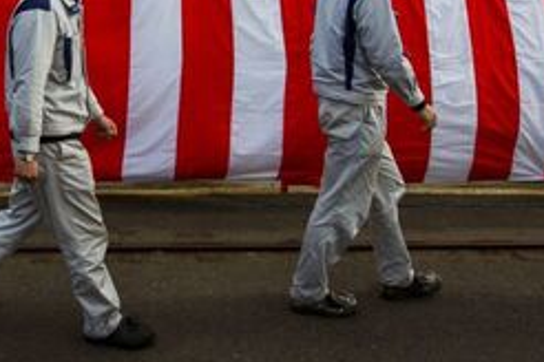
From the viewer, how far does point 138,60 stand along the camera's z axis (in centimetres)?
668

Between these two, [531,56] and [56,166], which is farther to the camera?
[531,56]

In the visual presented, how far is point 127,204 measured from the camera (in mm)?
6645

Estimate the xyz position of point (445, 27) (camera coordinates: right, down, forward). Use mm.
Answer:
(1277, -1151, 7186)

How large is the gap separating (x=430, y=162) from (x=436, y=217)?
24.0 inches

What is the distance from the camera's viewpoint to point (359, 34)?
4.34 metres

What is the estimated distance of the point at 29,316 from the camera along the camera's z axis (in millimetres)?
4246

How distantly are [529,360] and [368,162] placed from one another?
1.11 metres

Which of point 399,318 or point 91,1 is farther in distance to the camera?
point 91,1

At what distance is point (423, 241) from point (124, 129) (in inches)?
88.1

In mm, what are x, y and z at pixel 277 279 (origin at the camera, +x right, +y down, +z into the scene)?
(22, 517, 5013)

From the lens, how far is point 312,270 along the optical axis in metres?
4.42

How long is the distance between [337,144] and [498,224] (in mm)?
2313

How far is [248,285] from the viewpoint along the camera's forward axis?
487 cm

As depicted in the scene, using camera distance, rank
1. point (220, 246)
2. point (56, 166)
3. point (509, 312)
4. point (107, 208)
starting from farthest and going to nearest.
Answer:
point (107, 208)
point (220, 246)
point (509, 312)
point (56, 166)

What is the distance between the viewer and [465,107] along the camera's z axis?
712 cm

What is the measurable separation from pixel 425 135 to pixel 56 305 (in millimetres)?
3491

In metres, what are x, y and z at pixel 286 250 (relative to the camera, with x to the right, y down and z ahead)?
(0.08, 0.40, 5.54)

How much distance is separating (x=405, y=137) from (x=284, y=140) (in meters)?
0.89

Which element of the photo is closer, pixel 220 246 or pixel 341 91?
pixel 341 91

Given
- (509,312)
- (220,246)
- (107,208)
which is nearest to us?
(509,312)

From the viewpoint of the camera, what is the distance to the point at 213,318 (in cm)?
435
